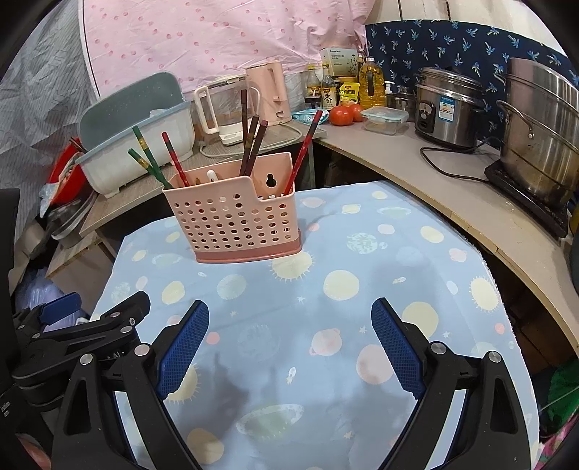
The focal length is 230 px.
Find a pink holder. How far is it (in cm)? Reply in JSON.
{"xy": [234, 219], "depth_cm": 30.6}
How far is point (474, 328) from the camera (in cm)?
21.1
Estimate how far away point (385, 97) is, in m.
0.739
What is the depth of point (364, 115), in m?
0.633
